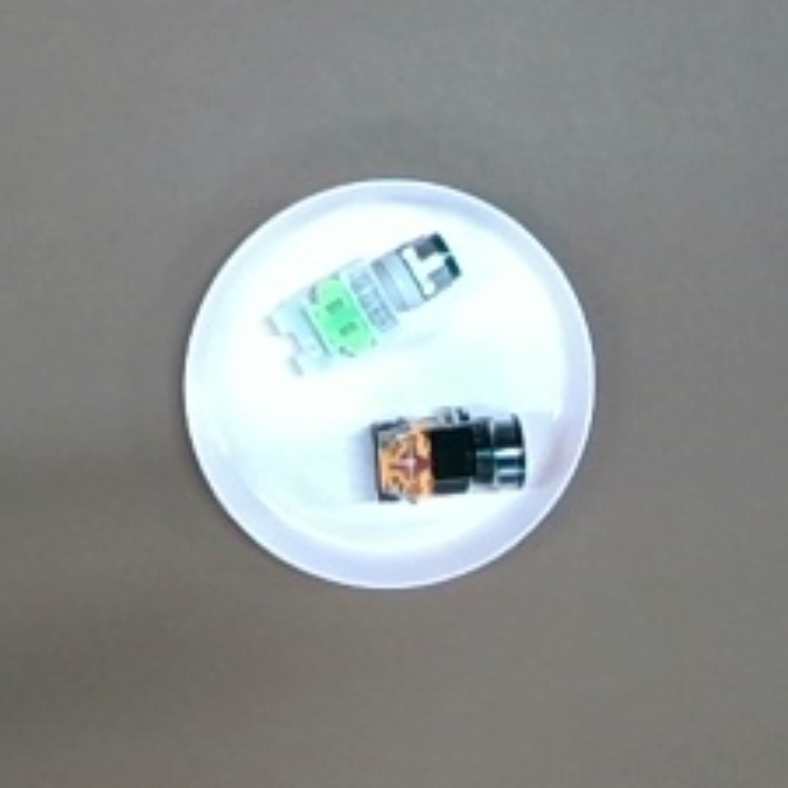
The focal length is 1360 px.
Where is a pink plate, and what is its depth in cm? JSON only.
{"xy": [250, 488], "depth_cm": 62.4}
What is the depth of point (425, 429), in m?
0.605
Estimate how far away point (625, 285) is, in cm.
62.3
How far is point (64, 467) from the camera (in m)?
0.629
